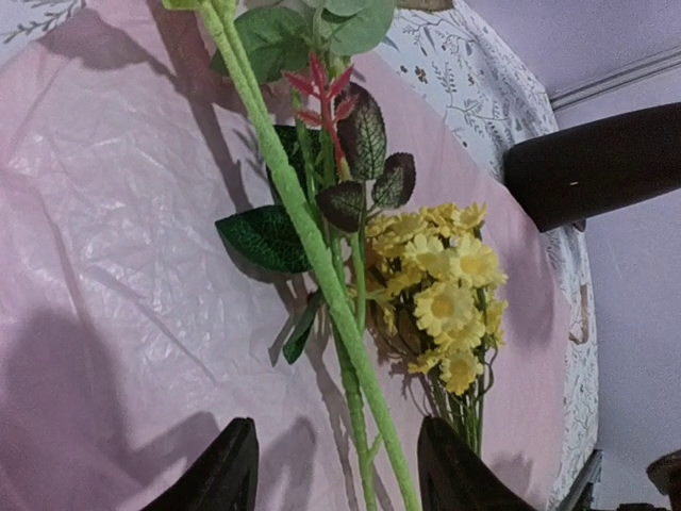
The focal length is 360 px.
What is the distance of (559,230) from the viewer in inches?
17.11

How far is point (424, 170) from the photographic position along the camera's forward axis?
8.89 inches

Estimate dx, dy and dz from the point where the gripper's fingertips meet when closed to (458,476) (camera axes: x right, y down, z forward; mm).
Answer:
(25, -5, -31)

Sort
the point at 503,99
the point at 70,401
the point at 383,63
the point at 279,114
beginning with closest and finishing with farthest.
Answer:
the point at 70,401 → the point at 279,114 → the point at 383,63 → the point at 503,99

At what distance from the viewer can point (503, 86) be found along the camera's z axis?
40.6 cm

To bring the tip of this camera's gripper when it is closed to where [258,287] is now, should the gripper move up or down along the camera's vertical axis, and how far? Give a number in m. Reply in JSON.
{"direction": "up", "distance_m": 0.037}

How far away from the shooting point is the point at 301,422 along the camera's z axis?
0.447ft

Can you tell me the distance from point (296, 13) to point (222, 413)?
5.83 inches

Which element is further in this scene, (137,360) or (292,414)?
(292,414)

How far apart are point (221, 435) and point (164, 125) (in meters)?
0.11

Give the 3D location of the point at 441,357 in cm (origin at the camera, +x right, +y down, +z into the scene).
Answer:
(4.8, 5.0, 16.0)

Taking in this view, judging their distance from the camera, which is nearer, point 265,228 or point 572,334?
point 265,228

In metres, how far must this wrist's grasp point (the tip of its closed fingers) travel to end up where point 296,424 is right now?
0.05

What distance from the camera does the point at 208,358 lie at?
11.9 cm

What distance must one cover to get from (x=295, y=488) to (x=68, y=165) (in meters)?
0.15

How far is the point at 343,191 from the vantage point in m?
0.12

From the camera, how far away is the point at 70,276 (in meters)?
0.09

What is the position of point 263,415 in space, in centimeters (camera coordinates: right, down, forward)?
(-2.8, 6.3, 12.7)

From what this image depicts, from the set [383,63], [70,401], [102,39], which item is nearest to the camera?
[70,401]

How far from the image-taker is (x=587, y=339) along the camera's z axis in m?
0.47

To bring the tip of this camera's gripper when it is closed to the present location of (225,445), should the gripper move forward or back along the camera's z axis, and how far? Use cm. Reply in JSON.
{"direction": "back", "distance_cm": 1.8}

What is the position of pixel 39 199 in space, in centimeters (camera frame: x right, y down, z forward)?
(-9.7, -1.7, 9.0)

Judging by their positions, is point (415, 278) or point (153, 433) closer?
point (153, 433)

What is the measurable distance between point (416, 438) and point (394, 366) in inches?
1.81

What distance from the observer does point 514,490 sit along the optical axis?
0.795 ft

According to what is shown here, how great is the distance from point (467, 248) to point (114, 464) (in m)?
0.15

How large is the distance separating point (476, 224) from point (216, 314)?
0.386ft
